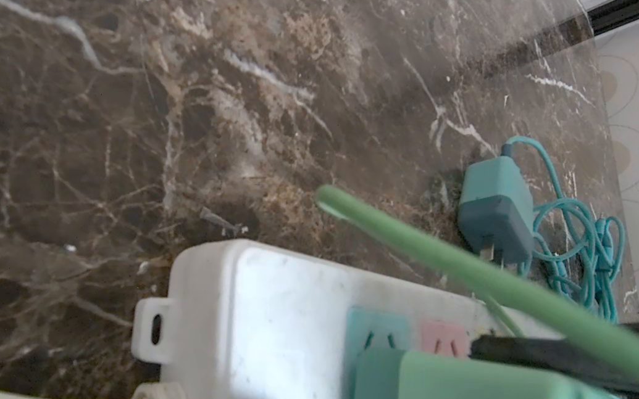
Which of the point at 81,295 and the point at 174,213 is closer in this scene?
the point at 81,295

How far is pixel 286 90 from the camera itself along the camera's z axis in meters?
0.17

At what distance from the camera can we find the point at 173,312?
0.10 meters

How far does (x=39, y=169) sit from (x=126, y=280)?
3.4 centimetres

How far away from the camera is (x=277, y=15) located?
172mm

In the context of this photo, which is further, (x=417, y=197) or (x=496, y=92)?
(x=496, y=92)

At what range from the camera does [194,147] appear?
5.03 inches

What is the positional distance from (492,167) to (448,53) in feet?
0.26

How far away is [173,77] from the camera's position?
0.13 metres

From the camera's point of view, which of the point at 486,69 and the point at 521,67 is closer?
the point at 486,69

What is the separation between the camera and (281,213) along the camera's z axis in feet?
0.50

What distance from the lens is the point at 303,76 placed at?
179mm

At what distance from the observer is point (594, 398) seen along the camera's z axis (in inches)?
3.63

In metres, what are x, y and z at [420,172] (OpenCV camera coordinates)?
(0.051, -0.013, 0.243)

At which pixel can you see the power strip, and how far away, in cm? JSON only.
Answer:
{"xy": [275, 316], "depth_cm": 10.1}

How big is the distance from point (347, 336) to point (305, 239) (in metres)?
0.05

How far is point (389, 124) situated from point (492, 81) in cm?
16.8

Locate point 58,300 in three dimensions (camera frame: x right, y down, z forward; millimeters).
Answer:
(-62, 23, 87)
